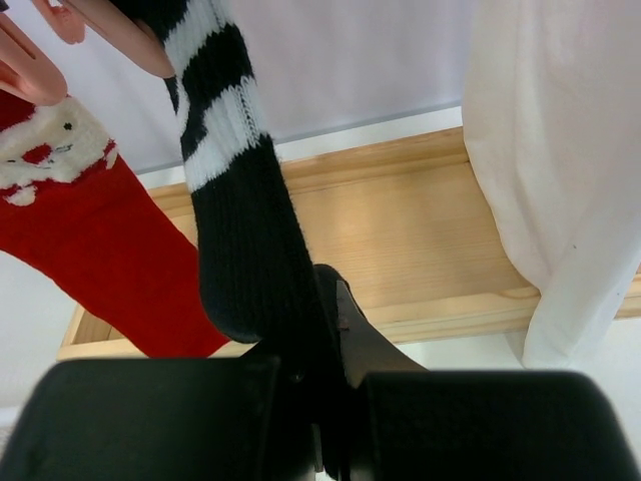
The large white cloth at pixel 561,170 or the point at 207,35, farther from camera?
the large white cloth at pixel 561,170
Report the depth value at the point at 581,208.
25.4cm
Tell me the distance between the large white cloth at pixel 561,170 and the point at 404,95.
34.5cm
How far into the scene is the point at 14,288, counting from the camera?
56.2cm
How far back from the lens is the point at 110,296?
23.1cm
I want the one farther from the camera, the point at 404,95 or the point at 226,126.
the point at 404,95
